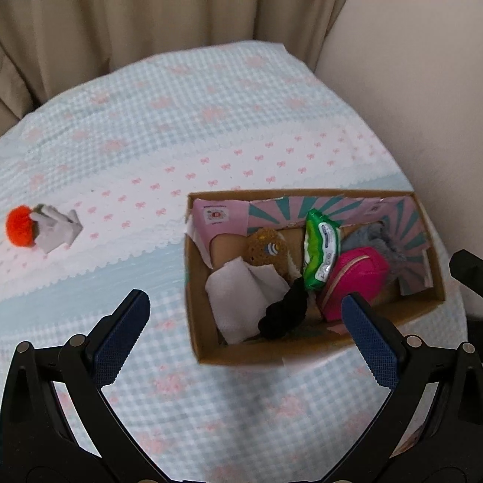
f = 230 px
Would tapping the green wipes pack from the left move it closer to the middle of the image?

No

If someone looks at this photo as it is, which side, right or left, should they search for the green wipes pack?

Right

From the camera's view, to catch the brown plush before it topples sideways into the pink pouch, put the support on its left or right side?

Right

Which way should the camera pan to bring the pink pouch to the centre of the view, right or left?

Right

